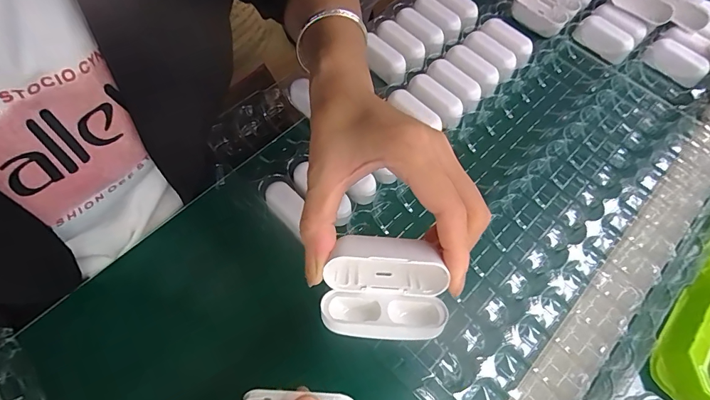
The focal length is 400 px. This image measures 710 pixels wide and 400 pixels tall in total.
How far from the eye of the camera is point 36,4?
17.6 centimetres

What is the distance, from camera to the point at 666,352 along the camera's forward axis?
0.319m

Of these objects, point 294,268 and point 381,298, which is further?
point 294,268

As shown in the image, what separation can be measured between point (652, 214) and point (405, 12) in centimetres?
32.0

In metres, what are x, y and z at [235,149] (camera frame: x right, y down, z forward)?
(-0.115, -0.049, 0.380)

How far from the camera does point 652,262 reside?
1.153 feet

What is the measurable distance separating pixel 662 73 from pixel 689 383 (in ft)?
1.082

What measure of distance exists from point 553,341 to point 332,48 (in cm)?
28.1

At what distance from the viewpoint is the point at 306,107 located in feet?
1.273

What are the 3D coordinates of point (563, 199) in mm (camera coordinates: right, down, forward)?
(199, 0, 379)

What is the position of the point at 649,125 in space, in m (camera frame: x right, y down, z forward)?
(0.311, -0.079, 0.421)

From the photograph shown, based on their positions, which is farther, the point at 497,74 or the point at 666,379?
the point at 497,74

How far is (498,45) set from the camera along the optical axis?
0.427 meters

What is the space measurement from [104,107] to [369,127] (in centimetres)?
15.3

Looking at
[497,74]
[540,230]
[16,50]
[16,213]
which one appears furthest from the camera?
[497,74]

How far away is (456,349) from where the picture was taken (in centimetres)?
31.3

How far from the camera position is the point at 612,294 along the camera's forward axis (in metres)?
0.334

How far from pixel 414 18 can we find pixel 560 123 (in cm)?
19.2

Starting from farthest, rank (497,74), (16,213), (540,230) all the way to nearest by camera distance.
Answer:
(497,74)
(540,230)
(16,213)

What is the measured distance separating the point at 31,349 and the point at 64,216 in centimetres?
13.0

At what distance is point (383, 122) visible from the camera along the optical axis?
0.218 meters

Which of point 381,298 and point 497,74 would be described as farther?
point 497,74

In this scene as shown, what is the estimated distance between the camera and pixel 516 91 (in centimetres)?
42.6
